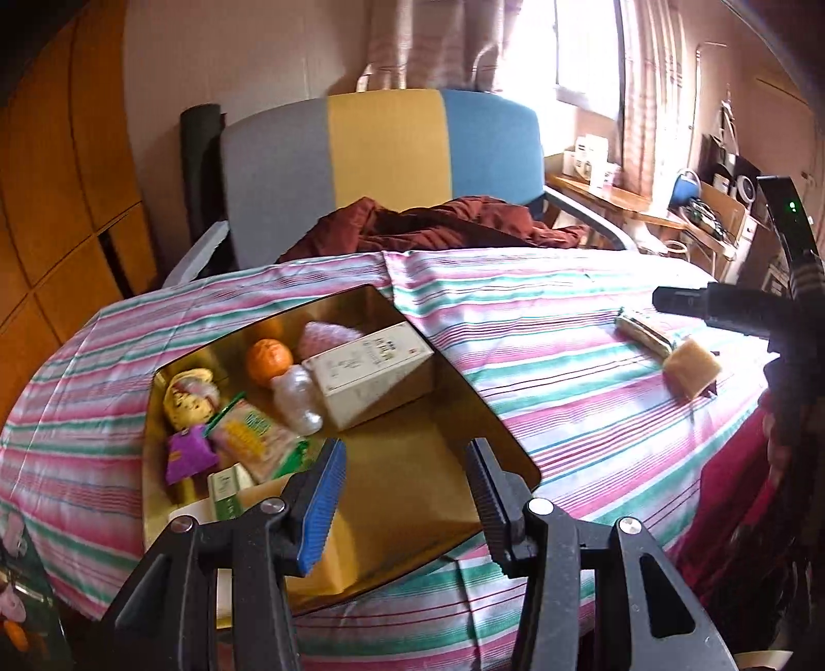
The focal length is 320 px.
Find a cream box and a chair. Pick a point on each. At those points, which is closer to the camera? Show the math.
Cream box: pixel (374, 369), depth ≈ 25.5 cm
Chair: pixel (386, 155), depth ≈ 84.7 cm
Depths: 25.5 < 84.7
Answer: cream box
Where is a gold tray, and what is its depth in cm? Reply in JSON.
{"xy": [413, 454], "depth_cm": 25.6}
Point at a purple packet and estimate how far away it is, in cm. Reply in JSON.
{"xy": [188, 456], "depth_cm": 21.9}
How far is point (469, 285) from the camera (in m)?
0.443
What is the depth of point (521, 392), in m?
0.296
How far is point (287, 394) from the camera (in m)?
0.262
